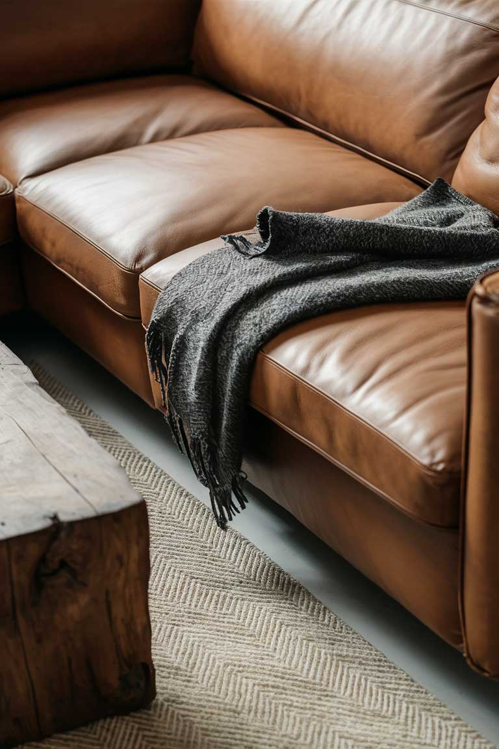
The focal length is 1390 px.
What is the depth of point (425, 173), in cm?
282.5
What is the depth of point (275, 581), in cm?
241.6
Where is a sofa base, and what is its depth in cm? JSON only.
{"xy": [281, 467], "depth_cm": 237.7}
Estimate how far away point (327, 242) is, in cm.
237.0
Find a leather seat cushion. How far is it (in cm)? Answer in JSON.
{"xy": [184, 199], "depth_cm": 267.4}
